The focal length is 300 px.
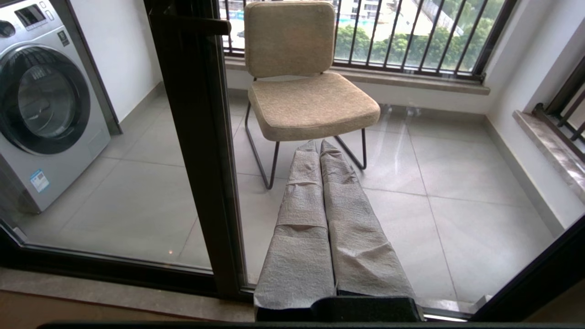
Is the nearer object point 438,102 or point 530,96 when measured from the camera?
point 530,96

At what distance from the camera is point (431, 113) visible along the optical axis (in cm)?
211.5

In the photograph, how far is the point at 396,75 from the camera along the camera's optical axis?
200.5 centimetres

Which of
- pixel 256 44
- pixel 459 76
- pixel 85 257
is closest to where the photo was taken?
pixel 85 257

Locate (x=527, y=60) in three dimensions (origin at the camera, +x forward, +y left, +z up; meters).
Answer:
(1.697, -1.354, 0.684)

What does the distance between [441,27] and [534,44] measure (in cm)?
50.2

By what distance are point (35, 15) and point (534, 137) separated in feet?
7.890

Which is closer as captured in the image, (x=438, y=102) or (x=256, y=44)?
(x=256, y=44)

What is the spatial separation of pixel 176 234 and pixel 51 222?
0.612 m

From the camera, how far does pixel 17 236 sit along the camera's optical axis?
3.895 feet

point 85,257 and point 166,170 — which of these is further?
point 166,170

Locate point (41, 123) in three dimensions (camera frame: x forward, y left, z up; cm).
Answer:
(129.2, 112.2, 24.4)

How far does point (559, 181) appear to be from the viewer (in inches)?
55.68

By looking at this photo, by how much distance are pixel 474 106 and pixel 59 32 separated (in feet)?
7.914

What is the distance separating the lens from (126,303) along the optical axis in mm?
1122

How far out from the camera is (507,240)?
1403 millimetres

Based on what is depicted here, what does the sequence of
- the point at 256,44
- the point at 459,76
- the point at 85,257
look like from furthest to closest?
1. the point at 459,76
2. the point at 256,44
3. the point at 85,257

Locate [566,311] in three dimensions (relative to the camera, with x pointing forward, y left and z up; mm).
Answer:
(710, -649, -316)

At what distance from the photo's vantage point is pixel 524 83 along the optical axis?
5.573 ft

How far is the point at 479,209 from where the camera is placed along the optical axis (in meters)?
1.535

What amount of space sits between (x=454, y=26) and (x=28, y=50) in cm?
220.4

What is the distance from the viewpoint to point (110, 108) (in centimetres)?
162.6

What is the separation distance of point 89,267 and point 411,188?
1.560 metres
